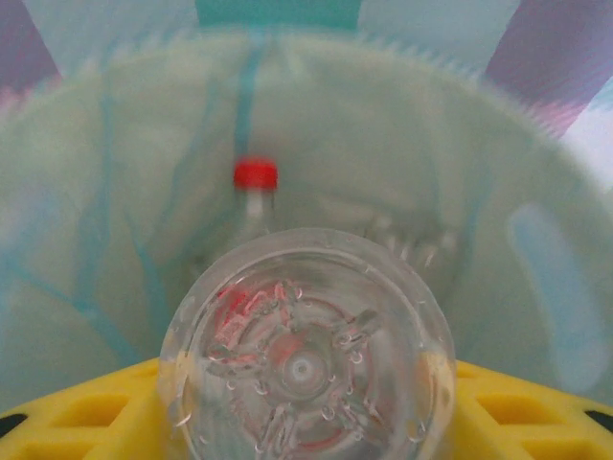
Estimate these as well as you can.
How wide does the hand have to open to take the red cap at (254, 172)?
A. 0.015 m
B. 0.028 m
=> B. 0.028 m
